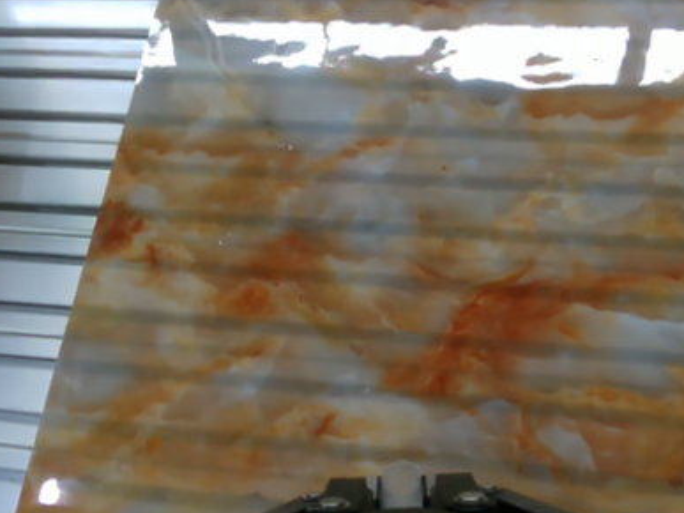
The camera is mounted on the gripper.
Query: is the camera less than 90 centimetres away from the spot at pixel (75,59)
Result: Yes.
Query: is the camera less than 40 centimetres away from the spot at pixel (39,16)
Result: No.
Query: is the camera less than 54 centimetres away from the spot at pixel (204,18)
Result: No.
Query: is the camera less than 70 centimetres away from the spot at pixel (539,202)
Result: Yes.
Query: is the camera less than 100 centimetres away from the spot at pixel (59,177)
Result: Yes.
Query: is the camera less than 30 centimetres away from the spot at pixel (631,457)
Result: No.
